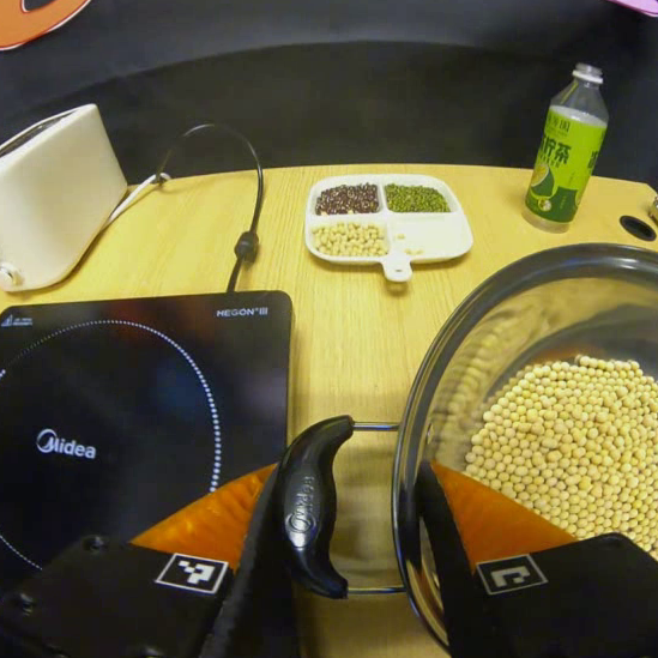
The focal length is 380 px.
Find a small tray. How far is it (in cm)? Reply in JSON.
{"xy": [429, 236], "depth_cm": 33.7}
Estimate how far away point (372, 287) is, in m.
0.308
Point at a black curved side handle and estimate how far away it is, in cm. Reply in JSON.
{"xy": [306, 484], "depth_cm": 11.2}
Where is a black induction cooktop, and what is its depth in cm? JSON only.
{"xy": [125, 392], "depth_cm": 17.9}
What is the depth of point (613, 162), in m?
0.555
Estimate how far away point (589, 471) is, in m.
0.159
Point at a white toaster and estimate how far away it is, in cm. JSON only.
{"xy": [46, 188], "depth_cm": 25.1}
